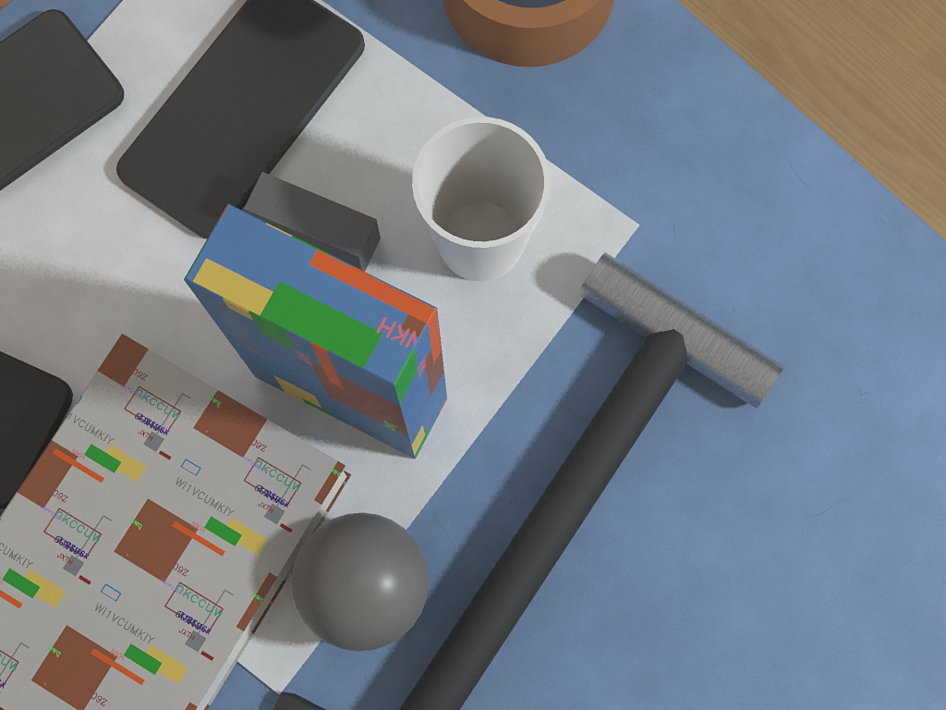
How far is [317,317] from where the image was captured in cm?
55.5

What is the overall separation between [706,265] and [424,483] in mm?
192

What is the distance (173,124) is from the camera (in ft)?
2.505

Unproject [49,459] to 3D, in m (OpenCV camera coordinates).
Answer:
(-0.212, 0.052, 0.697)

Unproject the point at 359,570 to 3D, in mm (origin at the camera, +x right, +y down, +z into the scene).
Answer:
(-53, 101, 650)

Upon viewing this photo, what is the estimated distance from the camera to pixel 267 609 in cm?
71.1

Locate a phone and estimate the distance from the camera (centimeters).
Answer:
[239,109], 76.5 centimeters

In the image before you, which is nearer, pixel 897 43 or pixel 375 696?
pixel 375 696

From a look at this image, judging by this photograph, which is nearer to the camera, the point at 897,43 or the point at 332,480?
the point at 332,480

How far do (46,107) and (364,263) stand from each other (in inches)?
7.80

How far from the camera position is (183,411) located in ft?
2.304

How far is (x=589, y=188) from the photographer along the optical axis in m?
0.765

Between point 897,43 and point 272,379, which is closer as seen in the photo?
point 272,379

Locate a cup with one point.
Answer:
(481, 194)

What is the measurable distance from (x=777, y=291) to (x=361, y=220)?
8.90 inches

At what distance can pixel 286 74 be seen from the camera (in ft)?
2.526

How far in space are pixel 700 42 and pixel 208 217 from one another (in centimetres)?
29.1

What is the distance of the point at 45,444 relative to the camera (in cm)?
72.5

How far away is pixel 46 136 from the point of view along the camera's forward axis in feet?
2.501
